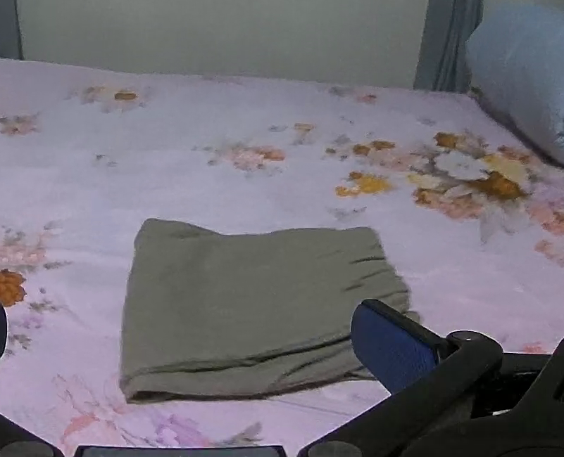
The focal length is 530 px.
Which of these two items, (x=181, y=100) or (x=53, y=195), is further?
(x=181, y=100)

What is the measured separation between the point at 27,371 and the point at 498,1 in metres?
2.05

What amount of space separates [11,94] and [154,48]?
2.461ft

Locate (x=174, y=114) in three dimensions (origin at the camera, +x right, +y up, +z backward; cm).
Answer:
(-22.3, 24.0, -108.1)

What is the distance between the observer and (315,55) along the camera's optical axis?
184.7 centimetres

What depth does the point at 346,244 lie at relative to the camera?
599 mm

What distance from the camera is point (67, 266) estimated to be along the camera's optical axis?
58.8 centimetres

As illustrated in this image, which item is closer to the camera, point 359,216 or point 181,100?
point 359,216

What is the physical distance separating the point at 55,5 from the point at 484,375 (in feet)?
6.28

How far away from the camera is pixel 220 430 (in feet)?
1.37

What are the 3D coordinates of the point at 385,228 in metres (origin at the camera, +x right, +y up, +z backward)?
(0.150, -0.002, -0.756)

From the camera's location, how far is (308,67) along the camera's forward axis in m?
1.86

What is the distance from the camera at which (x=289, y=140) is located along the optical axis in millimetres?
1013

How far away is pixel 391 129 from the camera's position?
1155 millimetres

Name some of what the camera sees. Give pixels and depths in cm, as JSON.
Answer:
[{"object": "pink floral bed sheet", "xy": [111, 169], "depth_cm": 82.7}, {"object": "grey pants", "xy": [252, 303], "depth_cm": 52.0}]

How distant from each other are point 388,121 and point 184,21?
2.995 ft

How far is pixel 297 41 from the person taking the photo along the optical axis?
1.81 m

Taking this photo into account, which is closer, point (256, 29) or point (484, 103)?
point (484, 103)
